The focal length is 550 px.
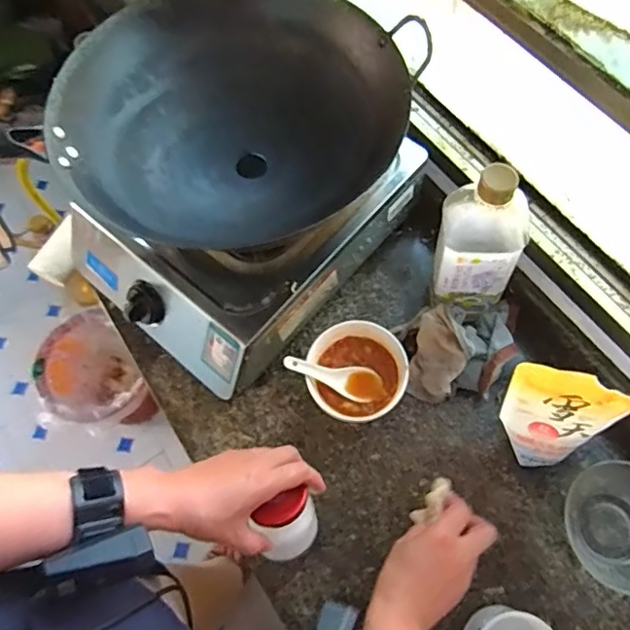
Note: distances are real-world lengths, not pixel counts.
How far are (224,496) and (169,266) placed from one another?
0.944ft

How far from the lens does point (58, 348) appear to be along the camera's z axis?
1.33 metres

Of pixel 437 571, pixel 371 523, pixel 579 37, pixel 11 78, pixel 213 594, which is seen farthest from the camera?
pixel 11 78

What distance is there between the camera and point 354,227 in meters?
0.63

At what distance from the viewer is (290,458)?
54.1cm

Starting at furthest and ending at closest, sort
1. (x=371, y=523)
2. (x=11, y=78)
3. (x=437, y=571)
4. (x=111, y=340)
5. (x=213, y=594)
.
(x=11, y=78) > (x=111, y=340) > (x=213, y=594) > (x=371, y=523) > (x=437, y=571)

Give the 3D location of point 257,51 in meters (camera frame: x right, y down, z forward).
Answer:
(-0.066, -0.305, 0.631)

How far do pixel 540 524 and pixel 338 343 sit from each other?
0.30m

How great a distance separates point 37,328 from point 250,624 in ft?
3.12

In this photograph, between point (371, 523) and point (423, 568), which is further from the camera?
point (371, 523)

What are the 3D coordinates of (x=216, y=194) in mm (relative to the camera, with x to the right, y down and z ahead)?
(-105, -130, 601)

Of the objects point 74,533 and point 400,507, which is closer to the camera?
point 74,533

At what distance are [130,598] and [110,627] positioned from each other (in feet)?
0.08

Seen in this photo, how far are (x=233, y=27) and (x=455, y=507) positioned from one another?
0.57m

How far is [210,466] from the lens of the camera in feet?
1.73

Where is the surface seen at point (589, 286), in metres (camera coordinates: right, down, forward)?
(0.301, -0.031, 0.581)

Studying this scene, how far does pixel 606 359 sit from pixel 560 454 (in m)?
0.12

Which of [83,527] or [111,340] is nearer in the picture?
[83,527]

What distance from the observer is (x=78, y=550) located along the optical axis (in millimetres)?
424

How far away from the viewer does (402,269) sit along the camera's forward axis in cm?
75.5

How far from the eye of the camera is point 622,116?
0.41 m

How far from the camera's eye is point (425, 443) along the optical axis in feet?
2.11

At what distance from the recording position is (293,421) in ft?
2.20
